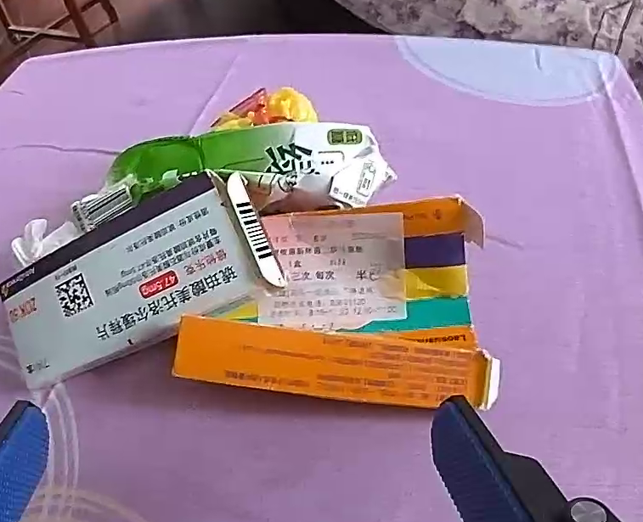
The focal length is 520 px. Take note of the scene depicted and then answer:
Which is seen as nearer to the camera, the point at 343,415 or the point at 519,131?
the point at 343,415

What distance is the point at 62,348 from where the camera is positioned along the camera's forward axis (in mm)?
175

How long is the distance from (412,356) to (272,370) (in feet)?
0.15

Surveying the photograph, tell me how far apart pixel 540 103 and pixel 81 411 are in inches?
11.03

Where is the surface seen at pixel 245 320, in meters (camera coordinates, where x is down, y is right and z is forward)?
(0.020, -0.026, 0.177)

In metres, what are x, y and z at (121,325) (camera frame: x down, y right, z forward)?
(0.023, -0.070, 0.174)

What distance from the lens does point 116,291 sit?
174 millimetres

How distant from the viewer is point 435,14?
77.2 centimetres

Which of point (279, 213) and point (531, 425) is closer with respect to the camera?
point (531, 425)

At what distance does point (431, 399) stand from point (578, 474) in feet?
0.20

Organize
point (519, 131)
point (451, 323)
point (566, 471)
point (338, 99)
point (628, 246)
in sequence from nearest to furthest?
point (566, 471), point (451, 323), point (628, 246), point (519, 131), point (338, 99)

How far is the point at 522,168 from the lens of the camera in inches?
9.53

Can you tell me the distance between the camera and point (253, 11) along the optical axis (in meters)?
1.46

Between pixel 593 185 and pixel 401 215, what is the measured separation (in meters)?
0.12

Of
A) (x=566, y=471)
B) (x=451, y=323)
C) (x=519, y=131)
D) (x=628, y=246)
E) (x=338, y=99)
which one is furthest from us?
(x=338, y=99)

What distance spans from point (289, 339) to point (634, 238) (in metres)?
0.17

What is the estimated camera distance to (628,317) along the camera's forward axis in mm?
185

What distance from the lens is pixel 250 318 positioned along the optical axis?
0.18m

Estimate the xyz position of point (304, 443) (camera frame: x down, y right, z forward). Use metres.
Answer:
(0.062, -0.005, 0.170)

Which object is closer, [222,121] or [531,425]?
[531,425]

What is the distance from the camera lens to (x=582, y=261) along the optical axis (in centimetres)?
20.5

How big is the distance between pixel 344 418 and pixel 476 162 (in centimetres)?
14.2

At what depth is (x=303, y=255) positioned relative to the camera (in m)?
0.19
